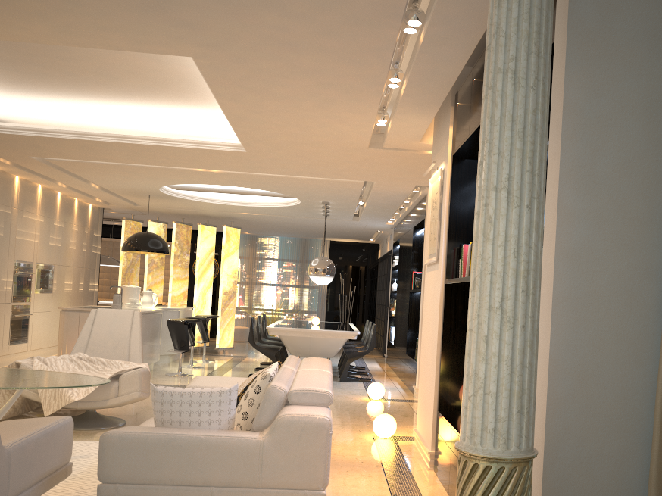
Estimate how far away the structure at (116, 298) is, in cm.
920.3
